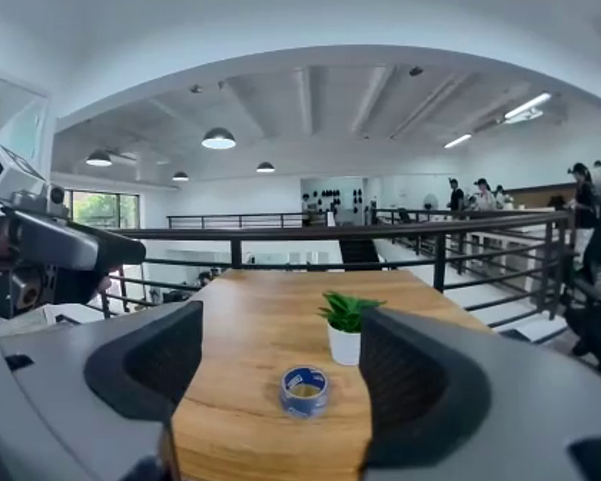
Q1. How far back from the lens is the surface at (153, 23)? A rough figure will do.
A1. ~42in.

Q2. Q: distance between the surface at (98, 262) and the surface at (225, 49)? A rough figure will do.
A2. ~66in.

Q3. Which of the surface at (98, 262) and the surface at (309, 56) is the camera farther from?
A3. The surface at (309, 56).

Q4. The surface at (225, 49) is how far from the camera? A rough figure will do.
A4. ~42in.

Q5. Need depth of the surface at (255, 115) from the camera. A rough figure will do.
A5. ~190in.

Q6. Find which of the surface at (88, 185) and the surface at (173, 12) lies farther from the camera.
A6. The surface at (88, 185).

